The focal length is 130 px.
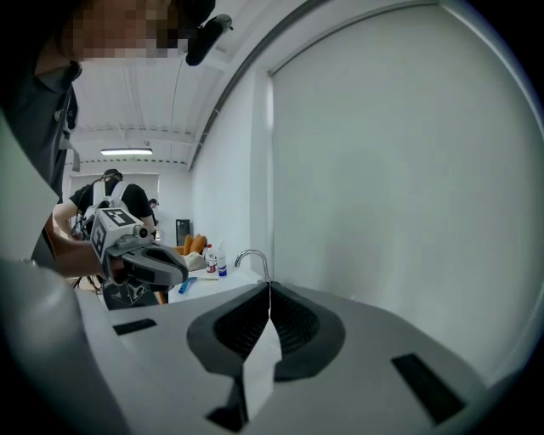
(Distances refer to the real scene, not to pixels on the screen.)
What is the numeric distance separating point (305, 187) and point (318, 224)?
0.222 metres

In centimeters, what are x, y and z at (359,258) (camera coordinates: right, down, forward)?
(37.9, 18.0, 48.1)

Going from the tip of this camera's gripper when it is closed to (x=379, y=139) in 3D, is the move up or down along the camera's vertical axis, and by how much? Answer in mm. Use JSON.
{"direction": "up", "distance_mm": 374}

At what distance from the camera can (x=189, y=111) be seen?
61.08 inches

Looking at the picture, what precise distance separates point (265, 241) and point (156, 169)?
467.0 cm

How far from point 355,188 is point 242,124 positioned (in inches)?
37.71

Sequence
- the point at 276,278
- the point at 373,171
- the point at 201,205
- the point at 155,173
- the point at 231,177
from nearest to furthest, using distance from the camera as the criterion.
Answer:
the point at 373,171
the point at 276,278
the point at 231,177
the point at 201,205
the point at 155,173

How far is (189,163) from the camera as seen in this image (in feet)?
10.739

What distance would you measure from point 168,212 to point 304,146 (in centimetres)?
454.3

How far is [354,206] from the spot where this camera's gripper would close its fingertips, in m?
0.546

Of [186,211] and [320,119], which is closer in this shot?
[320,119]

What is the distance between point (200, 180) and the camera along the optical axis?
2.354 metres

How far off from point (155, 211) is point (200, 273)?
4.116 metres

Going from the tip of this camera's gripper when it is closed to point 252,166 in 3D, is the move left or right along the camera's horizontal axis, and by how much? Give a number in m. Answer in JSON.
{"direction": "left", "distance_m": 0.130}

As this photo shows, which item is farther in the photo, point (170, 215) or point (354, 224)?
point (170, 215)

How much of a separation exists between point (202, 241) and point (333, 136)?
2.119m

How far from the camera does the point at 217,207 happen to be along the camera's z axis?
1385 millimetres

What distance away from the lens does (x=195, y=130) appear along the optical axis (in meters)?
2.103

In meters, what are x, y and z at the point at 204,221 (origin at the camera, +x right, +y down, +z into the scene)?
(-1.131, 0.067, 1.987)

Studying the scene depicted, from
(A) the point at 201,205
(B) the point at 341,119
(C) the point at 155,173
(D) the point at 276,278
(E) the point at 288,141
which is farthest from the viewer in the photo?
(C) the point at 155,173

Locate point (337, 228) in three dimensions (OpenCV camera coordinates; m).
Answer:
(0.305, 0.051, 0.569)

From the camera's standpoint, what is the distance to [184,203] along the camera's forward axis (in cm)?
375.0

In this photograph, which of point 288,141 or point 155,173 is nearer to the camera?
point 288,141

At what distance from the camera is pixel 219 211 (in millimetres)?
1304

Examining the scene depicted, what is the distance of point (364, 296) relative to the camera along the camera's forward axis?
44.8 centimetres

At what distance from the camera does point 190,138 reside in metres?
2.240

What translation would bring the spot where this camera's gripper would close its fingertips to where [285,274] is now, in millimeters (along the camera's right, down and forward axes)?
(95, 350, 745)
